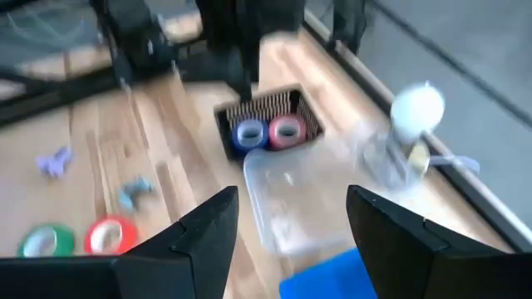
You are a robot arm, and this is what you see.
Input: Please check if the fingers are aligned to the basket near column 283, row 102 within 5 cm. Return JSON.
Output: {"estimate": true}
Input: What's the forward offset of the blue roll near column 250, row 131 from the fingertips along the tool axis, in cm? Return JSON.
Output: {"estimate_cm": 34.4}
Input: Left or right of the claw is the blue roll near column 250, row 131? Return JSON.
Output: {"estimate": "left"}
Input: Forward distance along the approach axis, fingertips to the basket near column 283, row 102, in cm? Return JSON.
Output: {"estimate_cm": 38.4}
